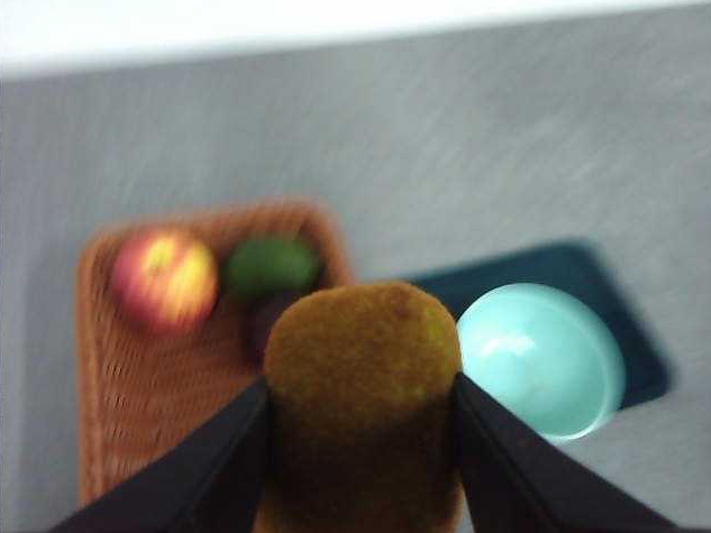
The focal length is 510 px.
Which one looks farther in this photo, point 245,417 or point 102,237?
point 102,237

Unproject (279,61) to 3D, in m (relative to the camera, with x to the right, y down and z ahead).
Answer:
(-0.091, -0.246, 0.615)

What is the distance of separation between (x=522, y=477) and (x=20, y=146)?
58.2cm

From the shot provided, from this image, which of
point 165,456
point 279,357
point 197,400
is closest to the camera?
point 165,456

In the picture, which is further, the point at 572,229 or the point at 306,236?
the point at 572,229

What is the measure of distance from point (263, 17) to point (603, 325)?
1.635 feet

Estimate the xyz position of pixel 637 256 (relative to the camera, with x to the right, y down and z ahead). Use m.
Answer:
(0.284, -0.010, 0.512)

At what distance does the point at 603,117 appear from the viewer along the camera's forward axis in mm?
616

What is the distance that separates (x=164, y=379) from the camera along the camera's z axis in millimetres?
393

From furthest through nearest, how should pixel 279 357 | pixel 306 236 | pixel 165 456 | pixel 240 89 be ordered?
pixel 240 89 > pixel 306 236 > pixel 279 357 > pixel 165 456

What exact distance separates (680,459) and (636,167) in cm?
32.2

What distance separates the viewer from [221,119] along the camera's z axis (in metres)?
0.56

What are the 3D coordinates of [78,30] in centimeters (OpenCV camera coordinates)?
(-29.1, -24.8, 54.3)

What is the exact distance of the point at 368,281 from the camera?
0.47 meters

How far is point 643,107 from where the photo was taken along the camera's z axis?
634 millimetres

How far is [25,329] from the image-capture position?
0.42 m

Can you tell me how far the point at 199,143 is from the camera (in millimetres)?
535

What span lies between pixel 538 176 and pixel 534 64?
196 millimetres

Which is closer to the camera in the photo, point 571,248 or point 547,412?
point 547,412

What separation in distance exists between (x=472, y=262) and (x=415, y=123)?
0.618 ft

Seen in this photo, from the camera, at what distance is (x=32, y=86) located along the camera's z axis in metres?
0.56

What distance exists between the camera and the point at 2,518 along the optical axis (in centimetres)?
34.5

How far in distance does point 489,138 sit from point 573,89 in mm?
156
